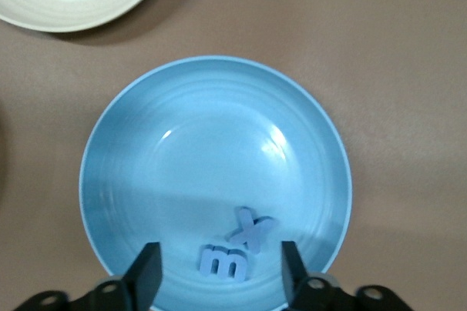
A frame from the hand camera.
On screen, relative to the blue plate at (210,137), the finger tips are lower.
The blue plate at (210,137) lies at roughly 235 mm from the camera.
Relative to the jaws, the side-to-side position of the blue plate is 12 mm left.
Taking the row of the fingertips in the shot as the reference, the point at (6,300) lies below it.
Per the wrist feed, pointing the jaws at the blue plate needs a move up.
